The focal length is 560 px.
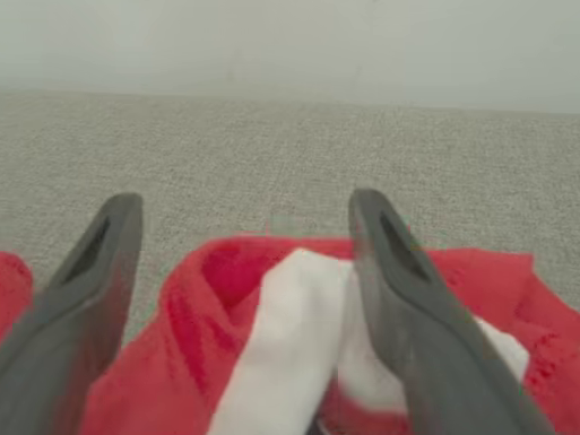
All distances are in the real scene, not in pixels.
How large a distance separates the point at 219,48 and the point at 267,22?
51mm

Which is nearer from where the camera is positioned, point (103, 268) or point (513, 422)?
point (513, 422)

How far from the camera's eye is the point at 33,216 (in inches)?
8.41

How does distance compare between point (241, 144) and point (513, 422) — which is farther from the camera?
point (241, 144)

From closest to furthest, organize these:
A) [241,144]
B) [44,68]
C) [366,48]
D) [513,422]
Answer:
[513,422] < [241,144] < [366,48] < [44,68]

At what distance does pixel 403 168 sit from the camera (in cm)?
21.7

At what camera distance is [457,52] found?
0.422 meters

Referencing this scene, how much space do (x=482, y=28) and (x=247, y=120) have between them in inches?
9.35

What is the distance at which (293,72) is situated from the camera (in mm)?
466

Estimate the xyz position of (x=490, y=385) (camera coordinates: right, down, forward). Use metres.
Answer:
(0.025, 0.021, 0.071)

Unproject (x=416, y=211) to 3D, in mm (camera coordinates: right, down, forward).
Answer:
(44, -2, 196)

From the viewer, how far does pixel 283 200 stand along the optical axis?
0.207m

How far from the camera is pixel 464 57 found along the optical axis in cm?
42.3

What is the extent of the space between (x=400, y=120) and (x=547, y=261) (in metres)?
0.099

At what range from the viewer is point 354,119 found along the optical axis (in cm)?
25.2

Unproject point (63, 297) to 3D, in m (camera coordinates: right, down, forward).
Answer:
(-0.034, 0.012, 0.083)

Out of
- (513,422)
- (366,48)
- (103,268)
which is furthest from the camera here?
(366,48)

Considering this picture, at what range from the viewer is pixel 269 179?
8.60 inches

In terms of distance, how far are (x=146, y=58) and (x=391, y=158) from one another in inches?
13.52

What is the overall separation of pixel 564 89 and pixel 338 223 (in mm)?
309

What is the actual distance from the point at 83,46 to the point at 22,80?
9.3 cm

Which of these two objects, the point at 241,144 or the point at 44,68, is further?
the point at 44,68

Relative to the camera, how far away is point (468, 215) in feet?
0.627
